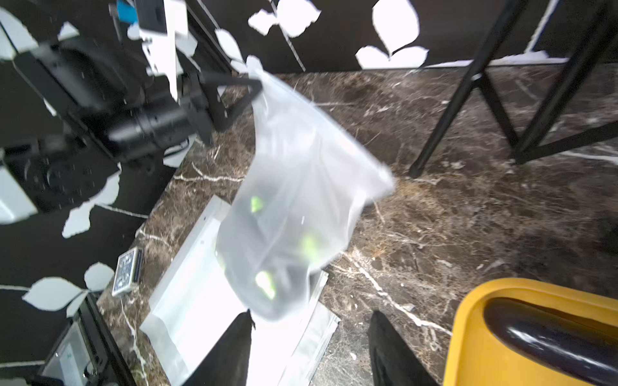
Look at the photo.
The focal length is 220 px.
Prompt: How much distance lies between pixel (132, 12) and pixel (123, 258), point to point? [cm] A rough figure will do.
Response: 52

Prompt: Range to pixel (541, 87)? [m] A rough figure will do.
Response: 0.30

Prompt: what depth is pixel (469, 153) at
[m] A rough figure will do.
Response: 0.30

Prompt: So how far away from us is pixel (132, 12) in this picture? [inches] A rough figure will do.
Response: 8

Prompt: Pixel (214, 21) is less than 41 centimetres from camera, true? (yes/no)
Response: no

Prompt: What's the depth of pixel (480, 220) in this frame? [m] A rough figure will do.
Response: 0.27

